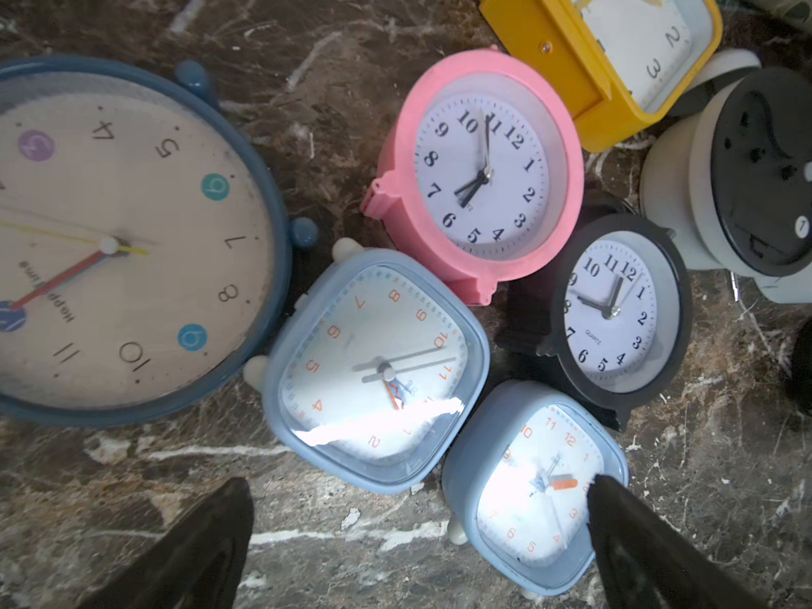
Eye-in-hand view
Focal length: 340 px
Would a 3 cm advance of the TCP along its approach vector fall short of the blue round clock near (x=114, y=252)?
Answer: yes
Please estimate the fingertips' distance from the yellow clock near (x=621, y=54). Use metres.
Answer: 0.248 m
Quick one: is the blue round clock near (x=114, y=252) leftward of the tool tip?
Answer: yes
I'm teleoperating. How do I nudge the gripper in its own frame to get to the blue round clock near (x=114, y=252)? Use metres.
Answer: left: 0.113 m, up: 0.047 m, forward: 0.059 m
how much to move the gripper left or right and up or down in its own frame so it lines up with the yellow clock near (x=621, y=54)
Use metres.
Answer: right: 0.120 m, up: 0.121 m
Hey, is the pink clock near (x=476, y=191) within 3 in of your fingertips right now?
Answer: no
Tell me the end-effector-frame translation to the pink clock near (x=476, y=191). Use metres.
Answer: right: 0.030 m, up: 0.057 m, forward: 0.121 m
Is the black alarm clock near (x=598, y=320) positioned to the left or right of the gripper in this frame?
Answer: right
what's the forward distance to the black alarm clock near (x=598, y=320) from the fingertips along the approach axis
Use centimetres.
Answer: 11.5 cm
